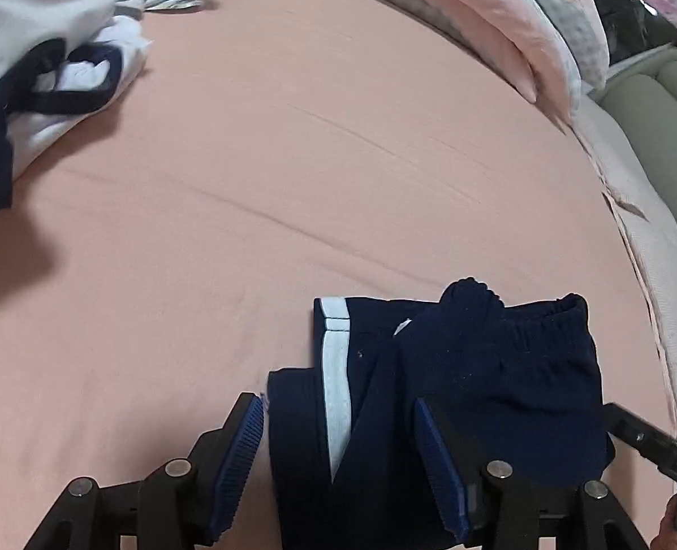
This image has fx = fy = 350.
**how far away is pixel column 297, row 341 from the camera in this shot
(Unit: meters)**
0.189 meters

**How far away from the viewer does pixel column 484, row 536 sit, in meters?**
0.057 meters

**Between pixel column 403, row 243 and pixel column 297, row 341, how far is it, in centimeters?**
11.5 centimeters

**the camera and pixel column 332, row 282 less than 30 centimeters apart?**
yes

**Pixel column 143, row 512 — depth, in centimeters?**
5.3 centimeters

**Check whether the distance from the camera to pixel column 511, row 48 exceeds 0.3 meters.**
yes

